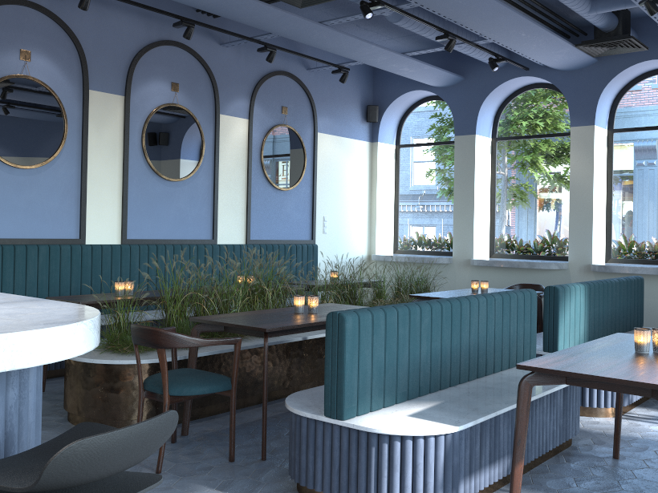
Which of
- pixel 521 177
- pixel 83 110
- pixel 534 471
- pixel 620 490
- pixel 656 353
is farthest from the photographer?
pixel 521 177

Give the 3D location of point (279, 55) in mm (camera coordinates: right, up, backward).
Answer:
(-634, 2454, -9066)

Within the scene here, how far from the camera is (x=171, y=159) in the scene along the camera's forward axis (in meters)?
7.76

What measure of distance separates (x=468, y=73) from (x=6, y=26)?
19.2ft

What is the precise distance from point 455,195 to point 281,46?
310 centimetres

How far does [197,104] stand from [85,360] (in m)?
4.16

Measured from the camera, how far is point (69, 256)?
6.78m

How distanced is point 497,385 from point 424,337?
66 cm

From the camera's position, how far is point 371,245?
10.7 meters

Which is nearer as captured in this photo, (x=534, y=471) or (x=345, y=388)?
(x=345, y=388)

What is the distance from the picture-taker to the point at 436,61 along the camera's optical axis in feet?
32.7

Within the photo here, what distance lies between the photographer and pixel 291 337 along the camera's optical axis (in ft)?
18.8

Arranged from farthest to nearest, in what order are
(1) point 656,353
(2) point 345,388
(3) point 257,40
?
(3) point 257,40, (1) point 656,353, (2) point 345,388

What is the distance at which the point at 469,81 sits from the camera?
9.65 metres

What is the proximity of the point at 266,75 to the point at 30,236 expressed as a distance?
11.9 feet

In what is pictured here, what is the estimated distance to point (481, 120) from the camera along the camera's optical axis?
9684 millimetres

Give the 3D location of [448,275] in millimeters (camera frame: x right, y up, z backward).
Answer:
(1659, -397, -9870)

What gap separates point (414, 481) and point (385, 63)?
248 inches

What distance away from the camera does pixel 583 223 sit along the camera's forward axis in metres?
8.69

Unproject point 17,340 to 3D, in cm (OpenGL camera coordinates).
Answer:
(-66, -20, -151)

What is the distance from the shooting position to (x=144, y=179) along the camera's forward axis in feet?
24.6

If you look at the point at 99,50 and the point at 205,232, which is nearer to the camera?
the point at 99,50

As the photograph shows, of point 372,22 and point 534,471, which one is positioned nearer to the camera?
point 534,471
